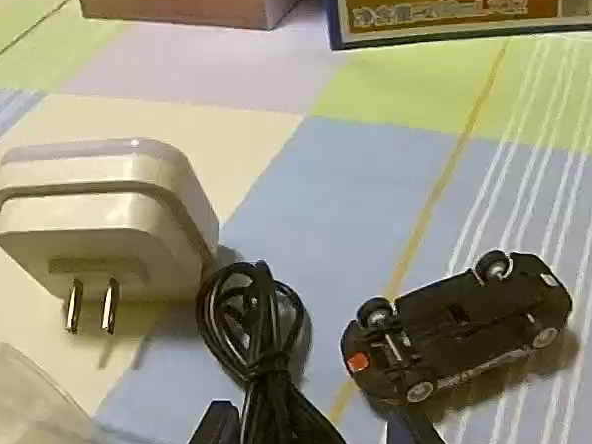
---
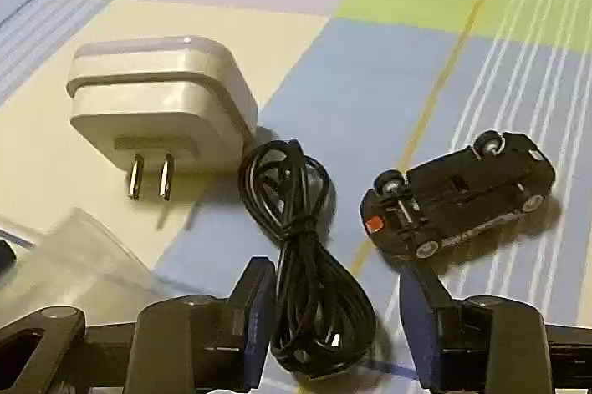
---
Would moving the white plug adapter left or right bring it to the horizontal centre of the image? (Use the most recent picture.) right
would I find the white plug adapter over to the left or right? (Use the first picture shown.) left
